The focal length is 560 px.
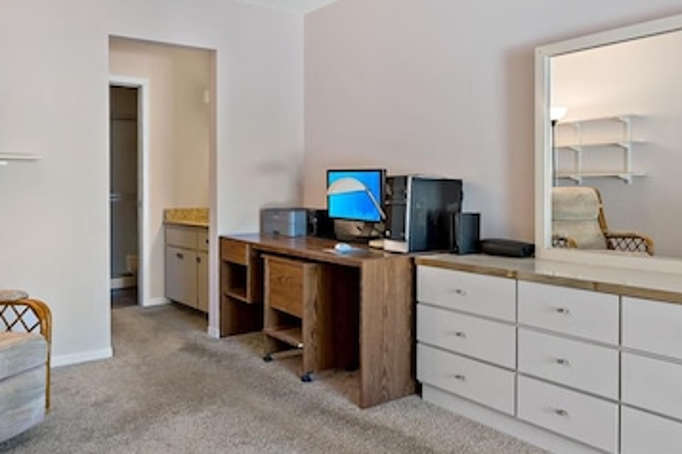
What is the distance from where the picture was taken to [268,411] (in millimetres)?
2796

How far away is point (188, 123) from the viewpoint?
515 centimetres

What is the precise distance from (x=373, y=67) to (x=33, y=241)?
8.18 feet

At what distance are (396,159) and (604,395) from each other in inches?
75.5

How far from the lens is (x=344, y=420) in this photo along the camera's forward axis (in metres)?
2.73

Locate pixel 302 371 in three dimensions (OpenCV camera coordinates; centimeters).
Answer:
(-24, 83, 327)

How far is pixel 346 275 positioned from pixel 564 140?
1.40 m

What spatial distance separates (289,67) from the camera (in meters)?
4.38

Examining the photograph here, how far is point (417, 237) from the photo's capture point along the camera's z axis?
3.07m

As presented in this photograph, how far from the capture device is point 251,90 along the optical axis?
4.15 metres

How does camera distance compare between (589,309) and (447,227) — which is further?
(447,227)

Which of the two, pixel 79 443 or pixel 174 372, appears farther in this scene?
pixel 174 372

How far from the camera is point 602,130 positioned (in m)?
2.72

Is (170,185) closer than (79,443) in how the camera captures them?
No

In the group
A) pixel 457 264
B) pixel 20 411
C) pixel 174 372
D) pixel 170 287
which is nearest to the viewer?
pixel 20 411

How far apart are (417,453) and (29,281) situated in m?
2.40

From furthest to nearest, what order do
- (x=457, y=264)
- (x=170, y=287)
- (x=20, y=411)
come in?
1. (x=170, y=287)
2. (x=457, y=264)
3. (x=20, y=411)

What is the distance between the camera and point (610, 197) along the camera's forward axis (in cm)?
271

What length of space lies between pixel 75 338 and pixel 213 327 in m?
1.01

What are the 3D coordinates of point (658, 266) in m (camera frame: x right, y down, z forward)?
(1.31, 0.15, 2.54)

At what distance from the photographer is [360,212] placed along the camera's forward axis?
371cm

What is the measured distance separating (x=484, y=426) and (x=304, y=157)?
248 centimetres

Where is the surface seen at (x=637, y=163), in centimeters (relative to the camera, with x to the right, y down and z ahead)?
(127, -29, 261)
